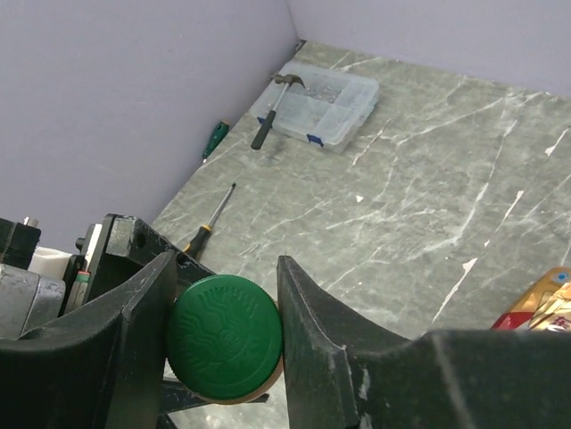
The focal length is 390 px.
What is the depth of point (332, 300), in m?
0.096
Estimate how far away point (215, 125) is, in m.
0.812
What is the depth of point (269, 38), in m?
0.808
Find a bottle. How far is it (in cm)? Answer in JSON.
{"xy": [564, 304], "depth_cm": 38.1}
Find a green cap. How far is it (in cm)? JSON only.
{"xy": [225, 322], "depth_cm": 11.9}
